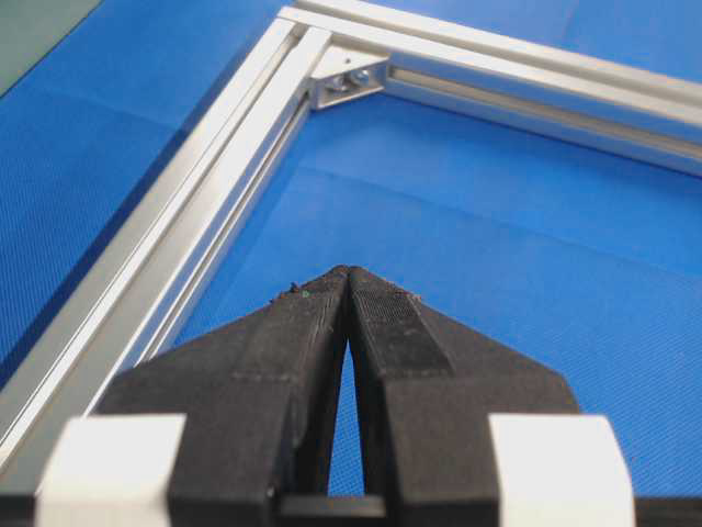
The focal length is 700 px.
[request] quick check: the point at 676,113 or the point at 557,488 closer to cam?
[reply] the point at 557,488
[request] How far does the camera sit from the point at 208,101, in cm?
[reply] 29.9 cm
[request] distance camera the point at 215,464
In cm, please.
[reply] 6.4 cm
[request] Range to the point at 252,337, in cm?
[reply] 9.4 cm
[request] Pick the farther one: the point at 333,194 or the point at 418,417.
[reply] the point at 333,194
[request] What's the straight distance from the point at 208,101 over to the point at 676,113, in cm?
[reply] 19.0 cm
